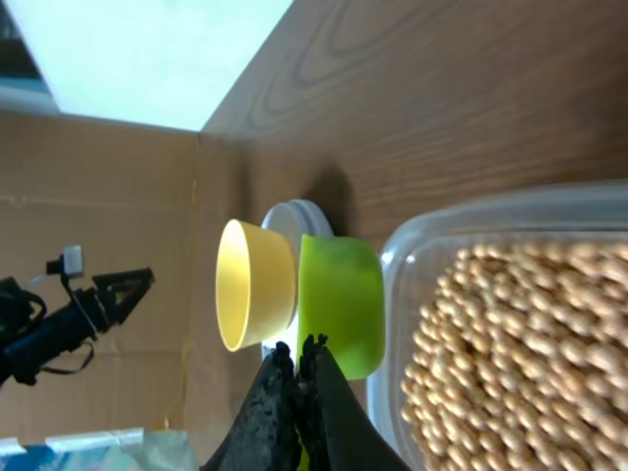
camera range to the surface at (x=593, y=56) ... 7 inches
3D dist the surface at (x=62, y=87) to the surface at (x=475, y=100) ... 35 inches
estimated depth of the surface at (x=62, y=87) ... 33 inches
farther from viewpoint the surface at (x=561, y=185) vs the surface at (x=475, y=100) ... The surface at (x=475, y=100)
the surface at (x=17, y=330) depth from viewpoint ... 21 inches
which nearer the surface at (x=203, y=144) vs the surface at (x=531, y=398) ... The surface at (x=531, y=398)
